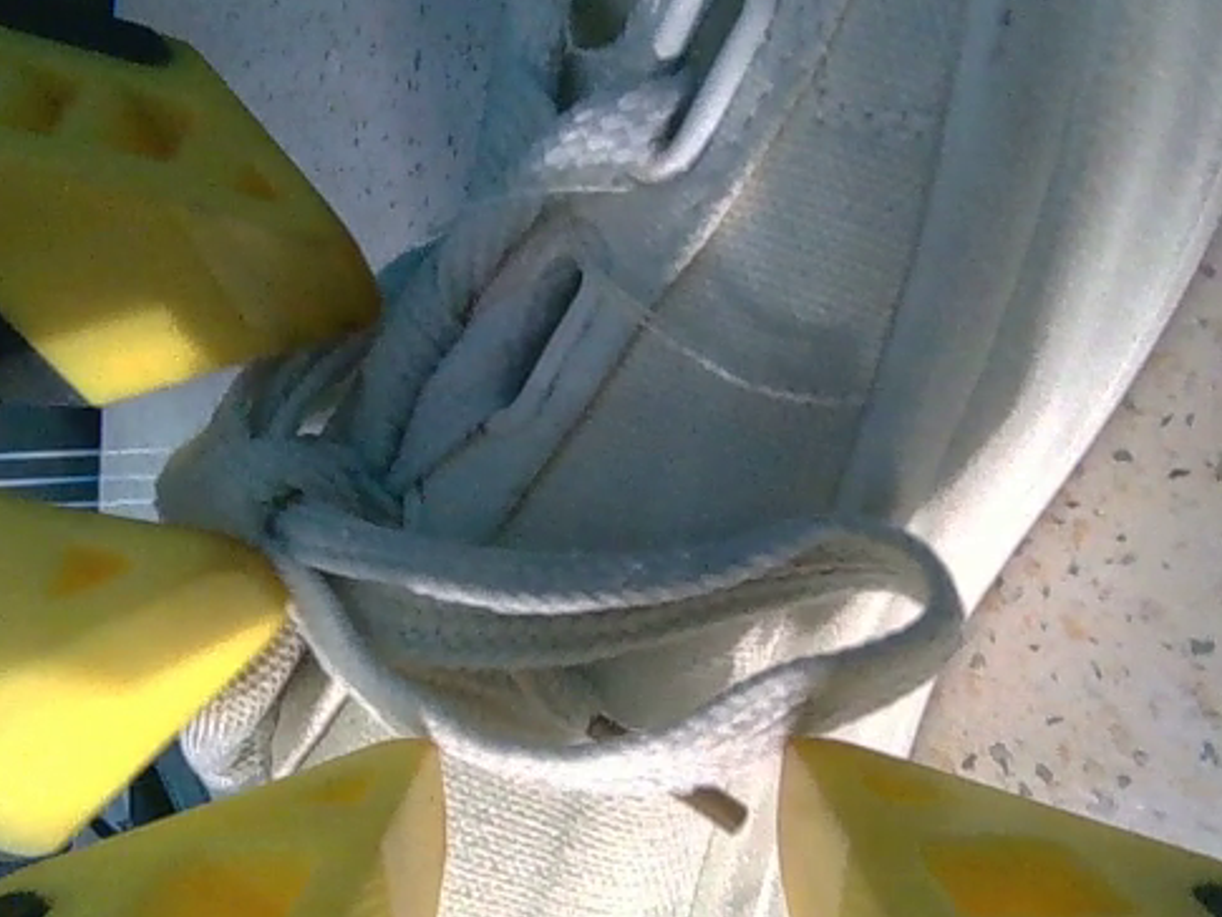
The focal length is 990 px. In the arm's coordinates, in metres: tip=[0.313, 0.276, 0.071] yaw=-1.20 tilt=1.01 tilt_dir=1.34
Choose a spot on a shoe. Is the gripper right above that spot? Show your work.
Shoe: at (875, 112)
Going straight down, the gripper lands at: (610, 789)
Gap right in the picture ≈ 0.022 m
Gap up in the picture ≈ 0.061 m
Picture right, in the arm's axes = (cos(yaw), sin(yaw)) = (cos(-1.20), sin(-1.20)) = (0.362, -0.932)
Picture up, in the arm's axes = (-sin(yaw), cos(yaw)) = (0.932, 0.362)
Move = gap right × picture right + gap up × picture up = 0.022 × (0.362, -0.932) + 0.061 × (0.932, 0.362) = (0.065, 0.002) m
New position = tip + move = (0.313, 0.276) + (0.065, 0.002) = (0.378, 0.278) m
Length of the move = √(0.065² + 0.002²) = 0.065 m
Lined up (within 0.02 m)? 0.065 ≥ 0.02, so no
